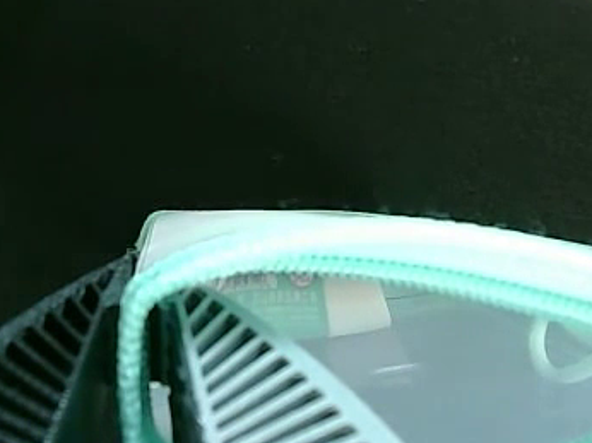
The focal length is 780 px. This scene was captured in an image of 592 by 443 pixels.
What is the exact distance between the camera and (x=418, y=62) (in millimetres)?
328

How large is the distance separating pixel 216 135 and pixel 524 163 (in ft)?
0.423

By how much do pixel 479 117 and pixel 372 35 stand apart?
5.6 centimetres

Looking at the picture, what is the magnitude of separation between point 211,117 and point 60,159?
0.196 feet

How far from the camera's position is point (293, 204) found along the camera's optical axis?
0.300 m

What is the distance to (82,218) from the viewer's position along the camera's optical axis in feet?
0.895

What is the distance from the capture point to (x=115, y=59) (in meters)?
0.287

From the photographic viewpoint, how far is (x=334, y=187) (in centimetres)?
30.5

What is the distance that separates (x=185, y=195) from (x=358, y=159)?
7.1 centimetres

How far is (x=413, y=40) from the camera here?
1.078 feet

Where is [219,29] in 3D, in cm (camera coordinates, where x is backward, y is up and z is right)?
(-30.3, 7.6, -3.0)

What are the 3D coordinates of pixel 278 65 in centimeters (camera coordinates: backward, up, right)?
(-30.8, 6.2, -0.7)

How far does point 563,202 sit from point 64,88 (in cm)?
20.6

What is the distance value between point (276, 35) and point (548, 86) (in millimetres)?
119

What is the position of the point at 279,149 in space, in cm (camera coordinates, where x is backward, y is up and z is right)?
(-30.1, 2.8, -0.6)

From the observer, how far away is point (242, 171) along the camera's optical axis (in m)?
0.295

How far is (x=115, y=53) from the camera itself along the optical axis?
28.8 centimetres

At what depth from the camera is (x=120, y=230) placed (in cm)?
27.7
